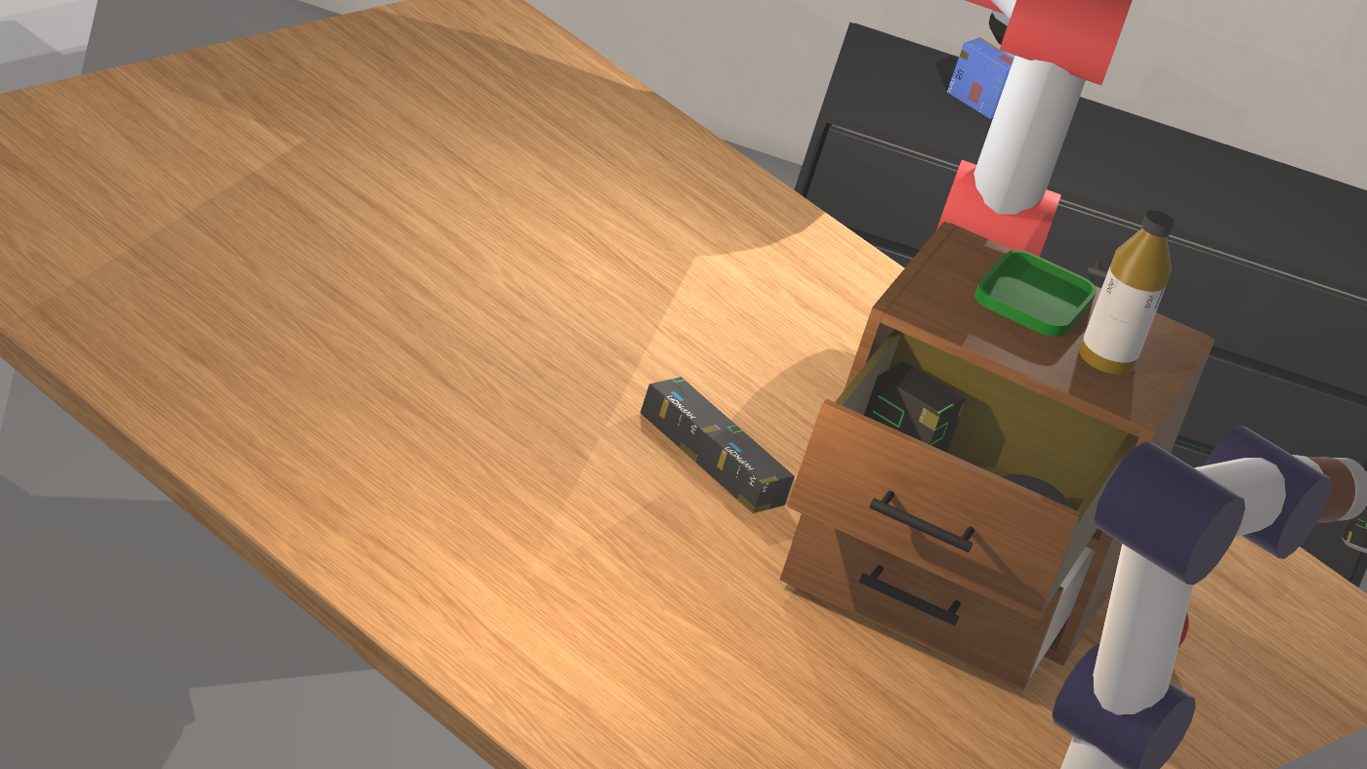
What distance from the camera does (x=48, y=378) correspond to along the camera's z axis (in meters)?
4.504

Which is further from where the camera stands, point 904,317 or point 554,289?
point 554,289

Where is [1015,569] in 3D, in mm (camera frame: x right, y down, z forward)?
(325, 181, 4296)

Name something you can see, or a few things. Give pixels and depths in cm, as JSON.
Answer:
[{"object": "box", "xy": [717, 444], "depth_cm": 465.4}, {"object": "bottle", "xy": [1129, 298], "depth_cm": 442.7}]

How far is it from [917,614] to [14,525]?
1766 mm

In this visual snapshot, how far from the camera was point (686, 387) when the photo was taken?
4732mm

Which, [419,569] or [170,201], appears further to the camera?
[170,201]

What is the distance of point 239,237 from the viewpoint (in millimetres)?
4823

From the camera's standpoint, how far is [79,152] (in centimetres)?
488.4

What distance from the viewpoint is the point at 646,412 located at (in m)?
4.730

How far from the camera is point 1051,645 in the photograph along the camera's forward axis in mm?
4548

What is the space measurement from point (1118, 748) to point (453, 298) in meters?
1.049

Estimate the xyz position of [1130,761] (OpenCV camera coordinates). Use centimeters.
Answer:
(42.2, 35.6, 415.2)

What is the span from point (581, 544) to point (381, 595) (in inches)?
10.33

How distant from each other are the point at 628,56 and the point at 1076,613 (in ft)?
9.442

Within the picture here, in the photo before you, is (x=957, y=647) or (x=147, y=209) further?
(x=147, y=209)

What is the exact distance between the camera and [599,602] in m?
4.414

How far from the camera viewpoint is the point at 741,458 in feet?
15.229
